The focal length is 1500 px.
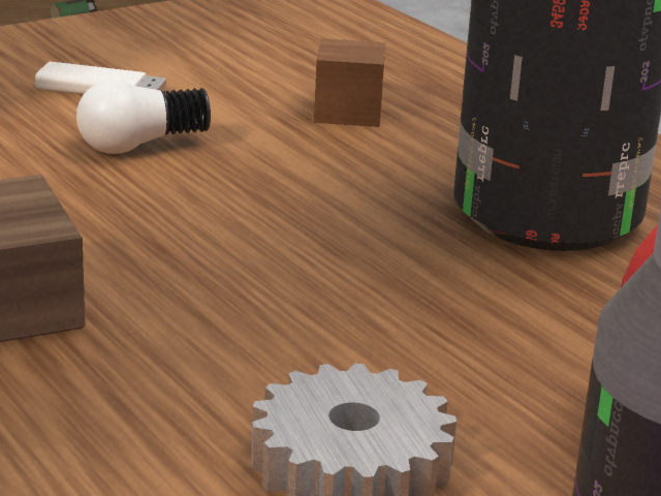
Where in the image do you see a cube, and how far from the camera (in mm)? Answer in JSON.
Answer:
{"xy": [349, 83], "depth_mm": 590}

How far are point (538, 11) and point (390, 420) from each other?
0.151 meters

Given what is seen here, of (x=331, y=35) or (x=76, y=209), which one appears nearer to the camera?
(x=76, y=209)

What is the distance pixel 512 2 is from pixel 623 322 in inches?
7.24

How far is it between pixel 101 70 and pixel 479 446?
0.936 ft

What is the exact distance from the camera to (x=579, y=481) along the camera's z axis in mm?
334

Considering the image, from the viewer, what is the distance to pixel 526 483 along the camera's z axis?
15.22 inches

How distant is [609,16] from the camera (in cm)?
46.4

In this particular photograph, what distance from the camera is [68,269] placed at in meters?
0.435

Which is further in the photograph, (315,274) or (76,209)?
(76,209)

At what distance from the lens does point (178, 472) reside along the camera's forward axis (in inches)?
15.11

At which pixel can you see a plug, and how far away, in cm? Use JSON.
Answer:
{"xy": [88, 76], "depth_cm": 61.2}

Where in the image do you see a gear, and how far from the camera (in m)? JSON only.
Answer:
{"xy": [352, 435], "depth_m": 0.379}

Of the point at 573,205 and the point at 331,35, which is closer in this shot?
the point at 573,205

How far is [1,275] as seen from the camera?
0.427 m

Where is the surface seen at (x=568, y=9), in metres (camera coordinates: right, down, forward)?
(0.073, -0.073, 0.463)

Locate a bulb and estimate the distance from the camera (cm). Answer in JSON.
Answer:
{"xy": [137, 115], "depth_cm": 54.9}

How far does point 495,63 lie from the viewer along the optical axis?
1.589 feet

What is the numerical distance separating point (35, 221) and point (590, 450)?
188 mm

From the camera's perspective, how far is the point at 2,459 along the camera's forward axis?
1.265 feet

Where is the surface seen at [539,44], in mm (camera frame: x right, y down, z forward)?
(66, -64, 471)
